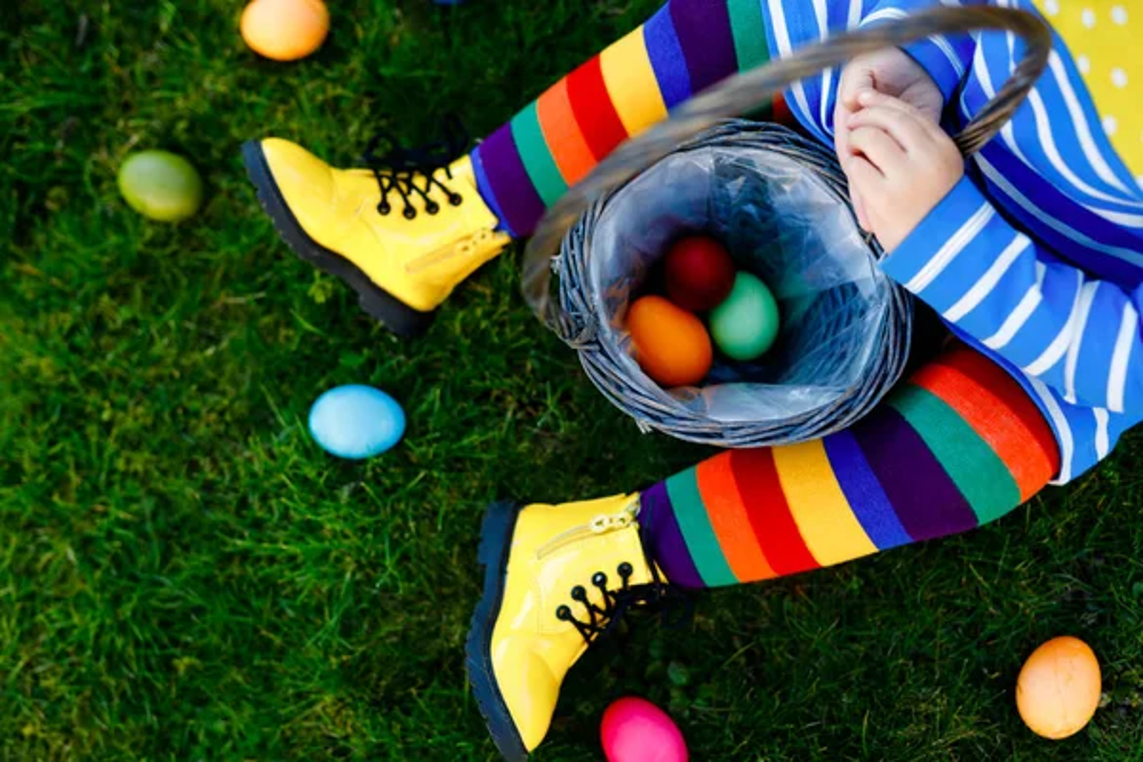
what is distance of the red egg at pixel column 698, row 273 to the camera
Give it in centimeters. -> Estimated at 89.9 cm.
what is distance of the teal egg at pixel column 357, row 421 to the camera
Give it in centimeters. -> Estimated at 98.1 cm.
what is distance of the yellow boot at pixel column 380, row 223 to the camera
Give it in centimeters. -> Estimated at 97.4 cm.
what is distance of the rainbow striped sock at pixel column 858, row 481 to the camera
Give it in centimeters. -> Estimated at 86.2 cm.
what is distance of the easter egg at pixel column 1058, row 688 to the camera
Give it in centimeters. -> Estimated at 94.9 cm.
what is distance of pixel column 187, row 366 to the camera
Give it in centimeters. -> Estimated at 102.9 cm.
